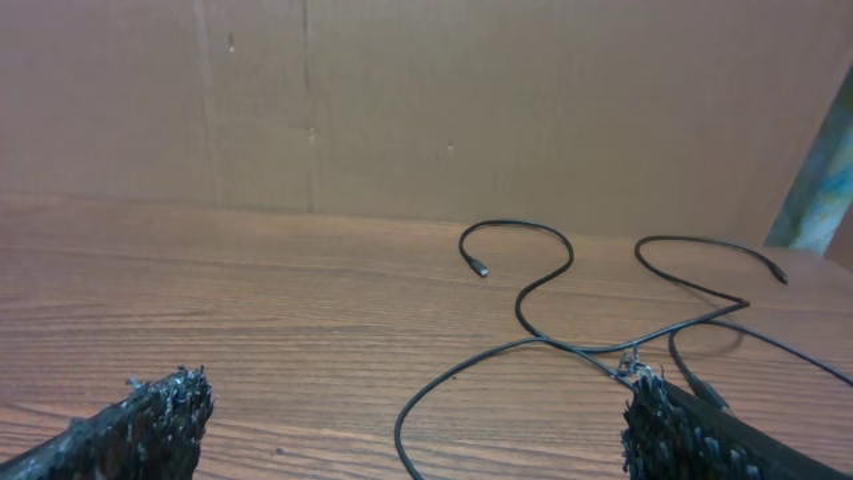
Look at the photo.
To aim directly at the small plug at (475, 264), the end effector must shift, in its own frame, down.
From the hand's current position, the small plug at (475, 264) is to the right.
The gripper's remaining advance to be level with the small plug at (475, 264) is 38.9 cm.
